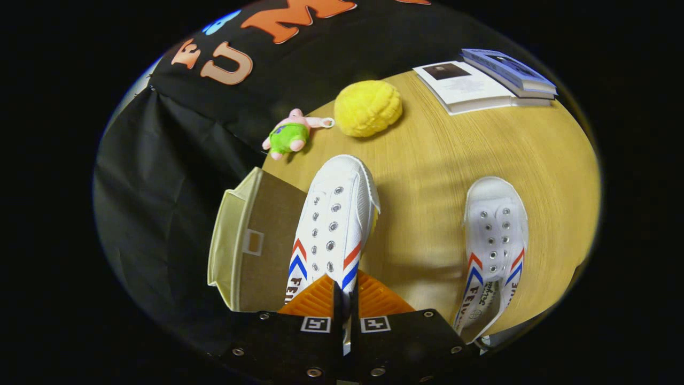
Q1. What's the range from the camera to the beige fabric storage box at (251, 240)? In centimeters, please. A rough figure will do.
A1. approx. 22 centimeters

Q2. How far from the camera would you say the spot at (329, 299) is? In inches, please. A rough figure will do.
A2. approx. 4 inches

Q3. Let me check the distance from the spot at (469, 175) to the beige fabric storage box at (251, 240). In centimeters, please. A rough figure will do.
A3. approx. 34 centimeters

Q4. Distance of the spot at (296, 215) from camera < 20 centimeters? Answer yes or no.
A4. no

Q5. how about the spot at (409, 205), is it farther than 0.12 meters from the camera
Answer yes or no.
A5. yes

